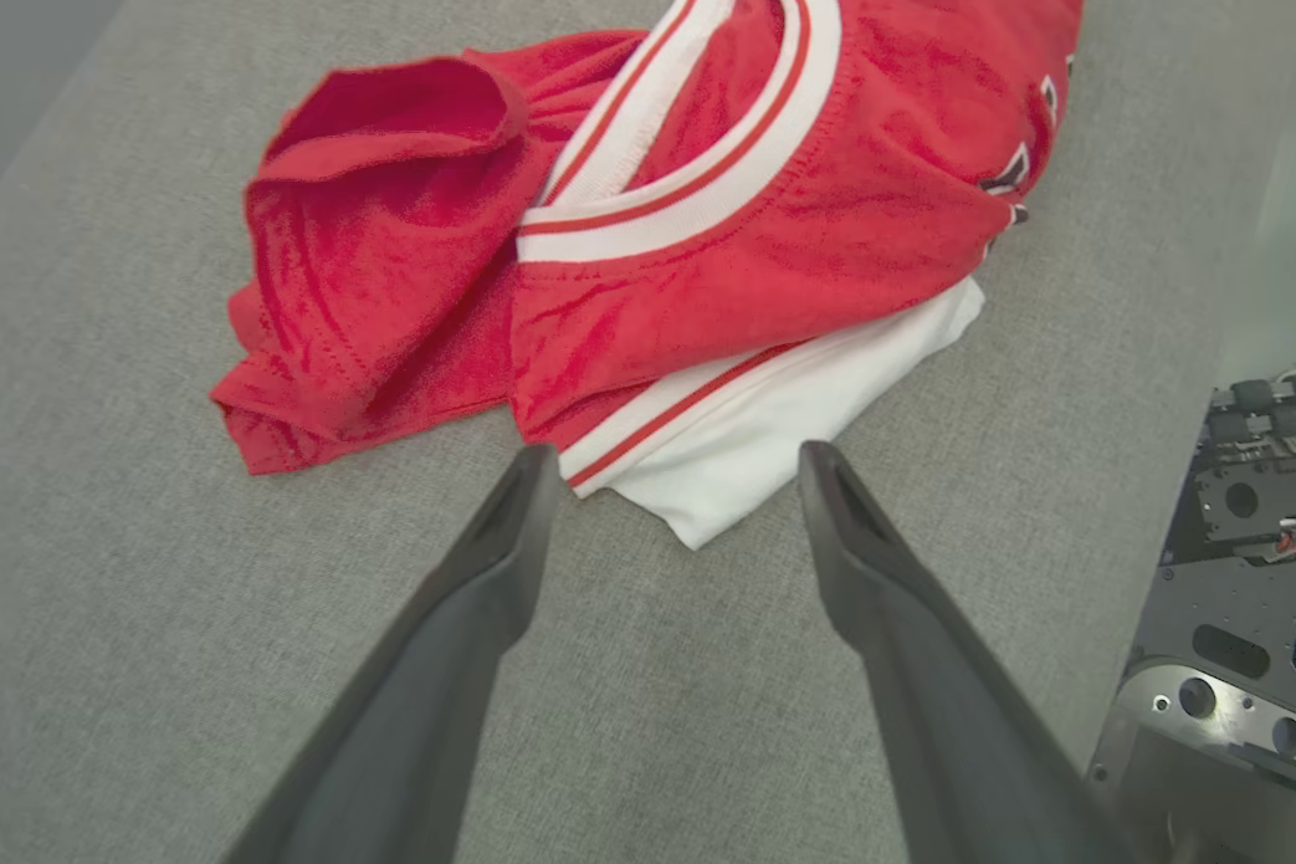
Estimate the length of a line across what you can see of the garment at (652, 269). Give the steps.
Physical size ≈ 20.2 cm
Edges: (257, 269), (972, 269)
Apparent size = 972 − 257 = 715 px
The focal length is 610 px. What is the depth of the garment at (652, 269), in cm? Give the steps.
Distance = focal length × physical size ÷ apparent size = 610 × 20.2 ÷ 715 = 17.2 cm
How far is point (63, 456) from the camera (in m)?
0.205
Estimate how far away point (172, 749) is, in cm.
18.6
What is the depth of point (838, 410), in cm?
18.9
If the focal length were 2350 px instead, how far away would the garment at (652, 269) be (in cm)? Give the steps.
Distance = focal length × physical size ÷ apparent size = 2350 × 20.2 ÷ 715 = 66.4 cm
